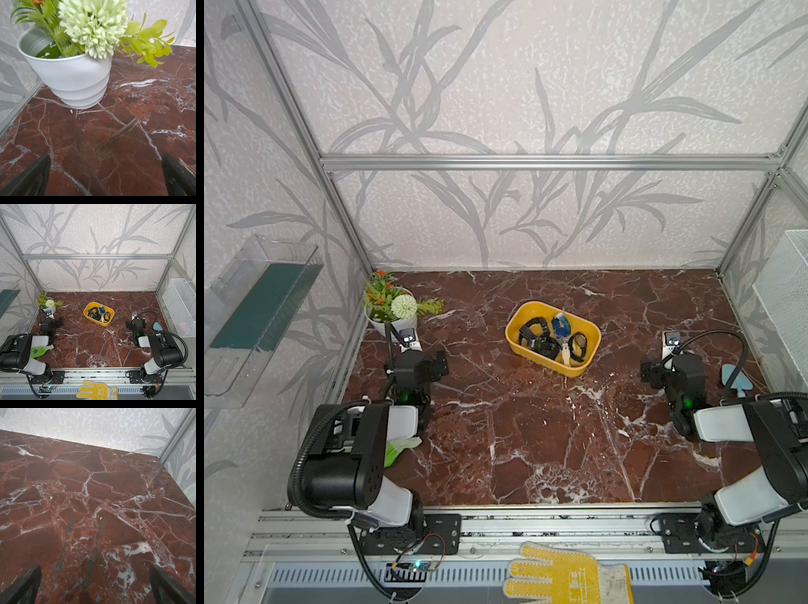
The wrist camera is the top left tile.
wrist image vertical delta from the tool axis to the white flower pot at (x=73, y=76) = Up by 5.0 cm.
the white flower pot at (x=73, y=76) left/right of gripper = Left.
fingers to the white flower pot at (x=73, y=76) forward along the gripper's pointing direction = 6.5 cm.
